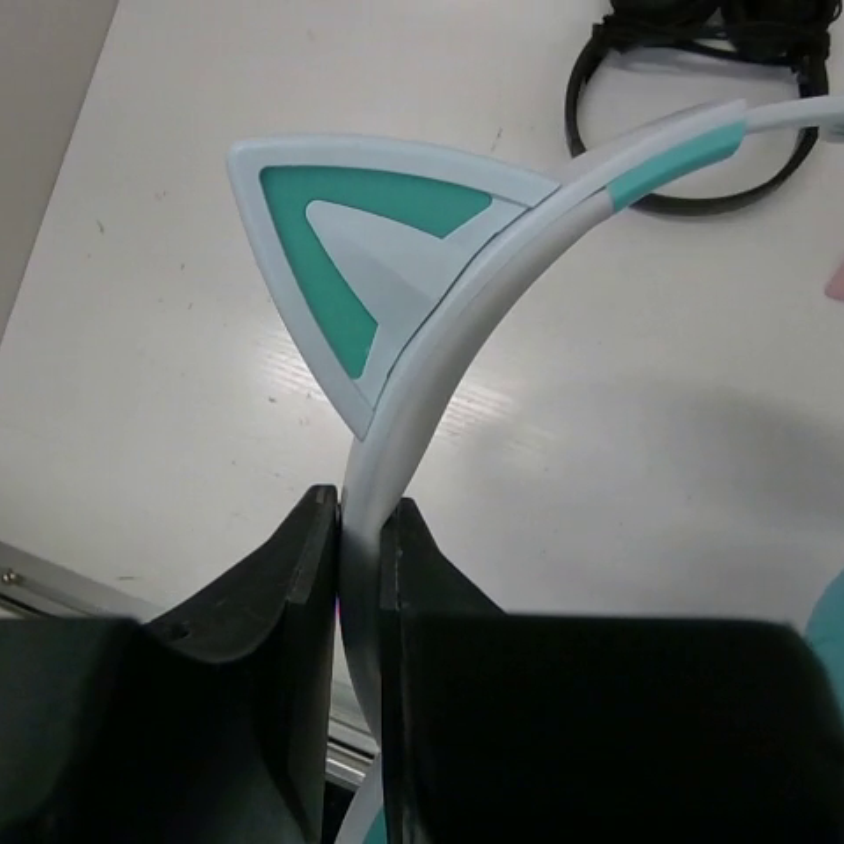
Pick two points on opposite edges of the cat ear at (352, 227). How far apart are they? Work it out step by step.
Actual span: about 3.9 cm
Edge pixels: (243, 142), (441, 297)
Apparent span = sqrt((441 - 243)^2 + (297 - 142)^2) = 251 px
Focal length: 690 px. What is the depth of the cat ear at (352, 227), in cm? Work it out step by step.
Depth = focal length * actual span / apparent span = 690 * 3.9 / 251 = 10.7 cm
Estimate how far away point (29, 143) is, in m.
0.47
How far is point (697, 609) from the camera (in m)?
0.42
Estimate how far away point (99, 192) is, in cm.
50.1
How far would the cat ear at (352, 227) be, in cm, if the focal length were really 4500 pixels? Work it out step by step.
Depth = focal length * actual span / apparent span = 4500 * 3.9 / 251 = 69.9 cm
